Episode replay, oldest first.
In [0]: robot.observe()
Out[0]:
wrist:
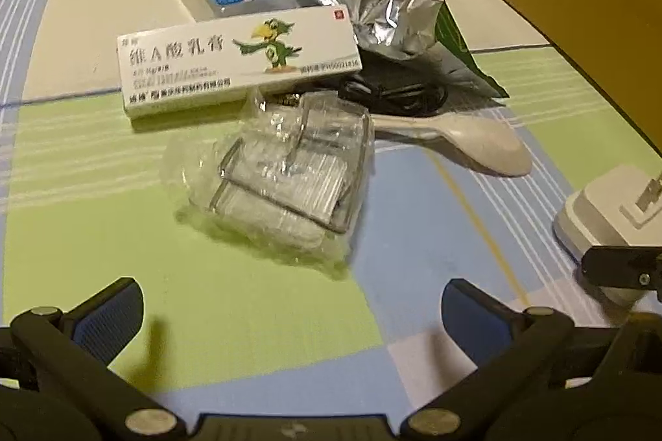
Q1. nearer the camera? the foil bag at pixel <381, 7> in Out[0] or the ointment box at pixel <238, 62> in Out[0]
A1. the ointment box

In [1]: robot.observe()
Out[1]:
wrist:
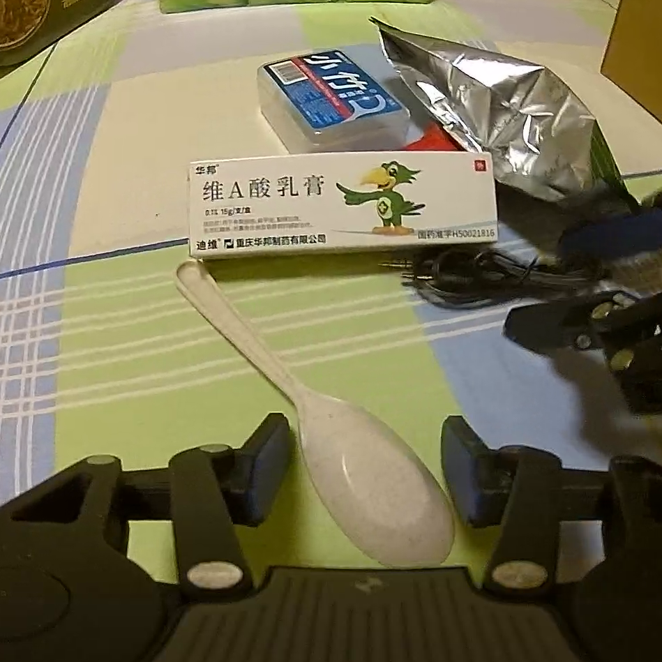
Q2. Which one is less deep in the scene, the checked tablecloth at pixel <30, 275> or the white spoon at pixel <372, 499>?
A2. the white spoon

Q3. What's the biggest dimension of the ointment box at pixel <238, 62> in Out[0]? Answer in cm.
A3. 12.1 cm

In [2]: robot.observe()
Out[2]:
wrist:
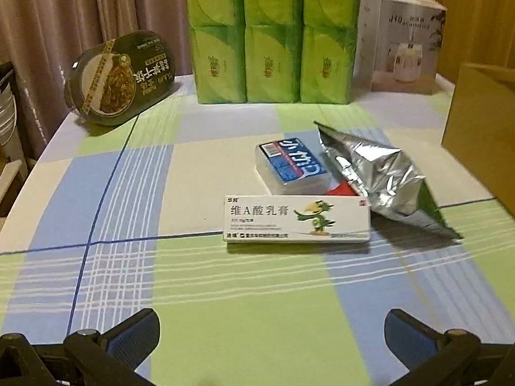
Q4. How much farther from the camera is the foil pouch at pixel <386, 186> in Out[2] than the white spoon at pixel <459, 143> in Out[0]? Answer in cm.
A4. 7.1 cm

